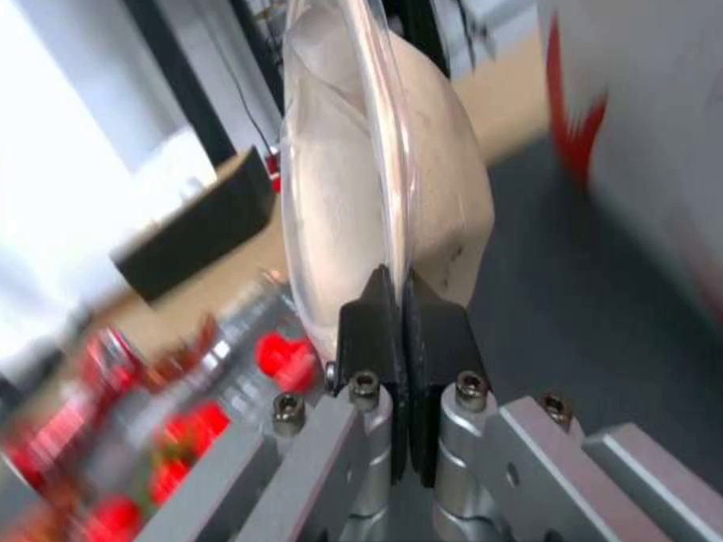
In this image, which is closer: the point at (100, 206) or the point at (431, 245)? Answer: The point at (431, 245) is nearer the lens.
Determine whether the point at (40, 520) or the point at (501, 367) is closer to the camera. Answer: Looks like the point at (501, 367).
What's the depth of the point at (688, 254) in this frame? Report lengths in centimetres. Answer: 15.9 cm or so.
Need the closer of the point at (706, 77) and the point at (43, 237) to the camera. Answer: The point at (706, 77) is closer to the camera.
